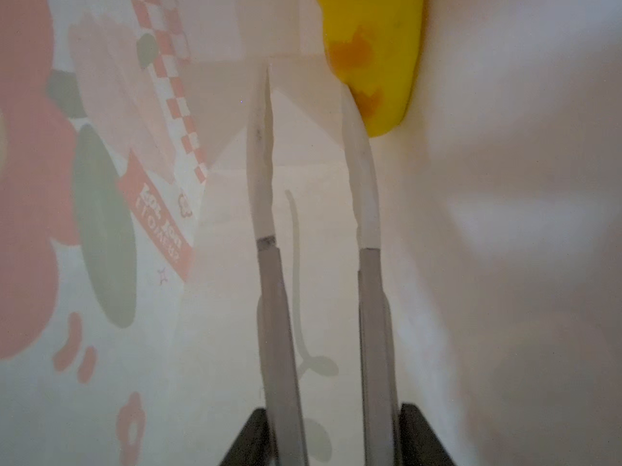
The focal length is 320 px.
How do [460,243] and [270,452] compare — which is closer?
[270,452]

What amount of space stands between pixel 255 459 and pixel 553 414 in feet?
0.263

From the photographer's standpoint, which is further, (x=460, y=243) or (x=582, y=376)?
(x=460, y=243)

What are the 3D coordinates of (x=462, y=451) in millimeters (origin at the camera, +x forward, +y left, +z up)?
(121, -59, -80)

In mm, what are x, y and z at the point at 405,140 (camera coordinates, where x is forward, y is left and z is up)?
(171, -51, 46)

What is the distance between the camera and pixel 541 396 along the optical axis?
3.47 inches

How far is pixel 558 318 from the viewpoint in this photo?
8.4 cm

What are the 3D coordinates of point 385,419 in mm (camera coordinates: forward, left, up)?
(79, -19, -44)

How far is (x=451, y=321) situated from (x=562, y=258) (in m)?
0.055

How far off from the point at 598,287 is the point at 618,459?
0.120ft

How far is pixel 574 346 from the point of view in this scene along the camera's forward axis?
0.259 feet

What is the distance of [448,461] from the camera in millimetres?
64

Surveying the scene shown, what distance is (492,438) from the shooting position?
10.7 centimetres

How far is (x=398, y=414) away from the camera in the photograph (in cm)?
8.2

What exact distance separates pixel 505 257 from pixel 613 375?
0.040 meters

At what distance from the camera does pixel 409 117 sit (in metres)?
0.167

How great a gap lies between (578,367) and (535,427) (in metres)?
0.025

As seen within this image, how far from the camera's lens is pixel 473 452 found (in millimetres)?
116

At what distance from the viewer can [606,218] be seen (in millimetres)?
72
